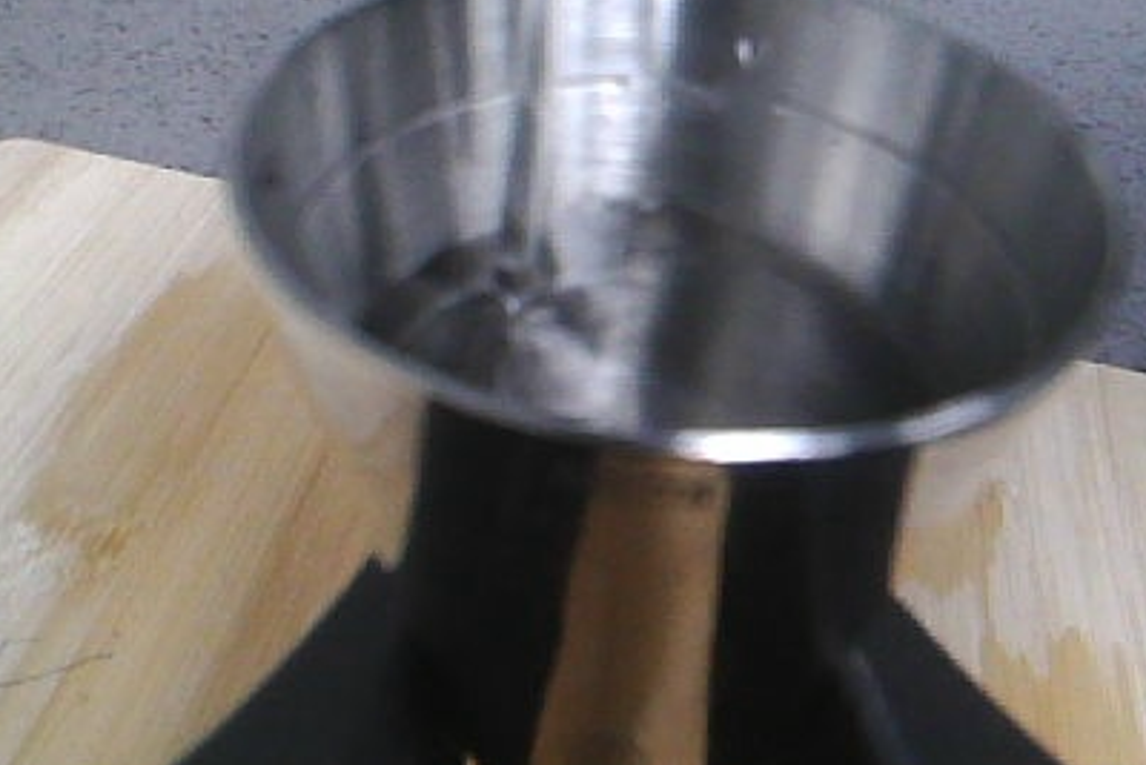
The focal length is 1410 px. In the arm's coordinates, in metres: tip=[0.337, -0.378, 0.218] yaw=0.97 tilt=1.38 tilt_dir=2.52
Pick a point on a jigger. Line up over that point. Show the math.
Jigger: pixel (823, 236)
Spot straight below the gripper: (612, 596)
Offset right in the image ~ 0.009 m
Offset up in the image ~ -0.001 m
Image right, in the arm's axes = (cos(yaw), sin(yaw)) = (cos(0.97), sin(0.97)) = (0.565, 0.825)
Image up, in the arm's axes = (-sin(yaw), cos(yaw)) = (-0.825, 0.565)
Move = offset right * image right + offset up * image up = 0.009 * (0.565, 0.825) + (-0.001) * (-0.825, 0.565) = (0.006, 0.007) m
Target = tip + move = (0.337, -0.378) + (0.006, 0.007) = (0.343, -0.371) m
Distance to move = sqrt(0.006**2 + 0.007**2) = 0.009 m
Lined up already (within 0.02 m)? 0.009 < 0.02, so yes
